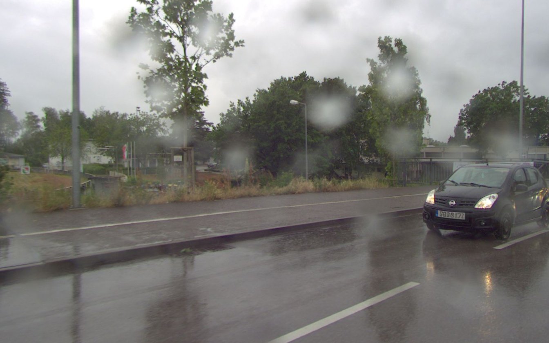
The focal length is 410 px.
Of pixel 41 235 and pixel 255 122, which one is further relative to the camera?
pixel 255 122

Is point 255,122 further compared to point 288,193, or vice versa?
point 255,122

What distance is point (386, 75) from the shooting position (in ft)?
63.0

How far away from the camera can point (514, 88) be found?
65.4 m

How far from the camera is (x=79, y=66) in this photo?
9840mm

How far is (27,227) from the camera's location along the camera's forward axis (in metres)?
7.63

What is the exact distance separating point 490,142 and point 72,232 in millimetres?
72953

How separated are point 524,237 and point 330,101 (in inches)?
1732

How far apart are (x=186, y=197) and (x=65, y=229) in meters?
4.55

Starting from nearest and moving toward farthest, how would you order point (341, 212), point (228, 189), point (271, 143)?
point (341, 212) < point (228, 189) < point (271, 143)

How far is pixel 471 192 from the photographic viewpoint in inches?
320

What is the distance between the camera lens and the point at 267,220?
909 centimetres

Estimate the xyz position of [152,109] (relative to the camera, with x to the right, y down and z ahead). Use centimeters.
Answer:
(-396, -194, 1305)

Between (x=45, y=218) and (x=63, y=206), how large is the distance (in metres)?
1.25

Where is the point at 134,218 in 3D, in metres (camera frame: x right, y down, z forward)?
(-3.08, 0.99, 8.84)

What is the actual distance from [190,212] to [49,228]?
3.05m

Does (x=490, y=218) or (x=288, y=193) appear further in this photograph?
(x=288, y=193)

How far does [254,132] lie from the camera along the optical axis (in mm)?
46829

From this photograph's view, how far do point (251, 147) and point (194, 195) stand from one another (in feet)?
109

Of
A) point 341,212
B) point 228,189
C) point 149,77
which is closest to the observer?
point 341,212

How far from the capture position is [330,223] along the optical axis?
959 cm

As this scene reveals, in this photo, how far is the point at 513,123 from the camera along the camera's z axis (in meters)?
69.0

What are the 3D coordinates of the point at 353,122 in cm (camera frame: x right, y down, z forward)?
(991, -594, 5136)
